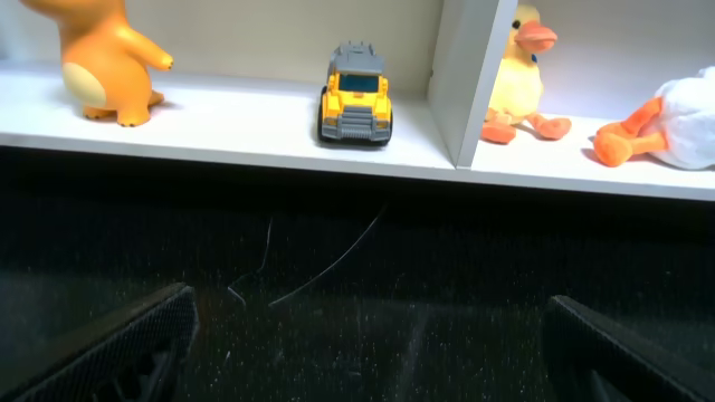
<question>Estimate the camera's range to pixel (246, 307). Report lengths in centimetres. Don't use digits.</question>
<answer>Twenty-eight centimetres</answer>
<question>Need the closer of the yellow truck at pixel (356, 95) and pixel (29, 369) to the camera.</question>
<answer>Pixel (29, 369)</answer>
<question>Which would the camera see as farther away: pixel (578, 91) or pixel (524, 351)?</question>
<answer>Pixel (578, 91)</answer>
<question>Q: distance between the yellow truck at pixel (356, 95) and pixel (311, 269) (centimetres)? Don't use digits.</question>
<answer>Fifteen centimetres</answer>
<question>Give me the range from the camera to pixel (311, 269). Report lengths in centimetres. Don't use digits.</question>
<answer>Thirty-two centimetres</answer>
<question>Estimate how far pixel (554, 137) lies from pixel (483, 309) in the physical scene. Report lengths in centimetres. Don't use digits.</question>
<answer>Eighteen centimetres</answer>
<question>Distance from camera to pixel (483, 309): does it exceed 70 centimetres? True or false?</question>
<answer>False</answer>
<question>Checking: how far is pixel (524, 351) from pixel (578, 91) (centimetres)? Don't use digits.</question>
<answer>Thirty centimetres</answer>
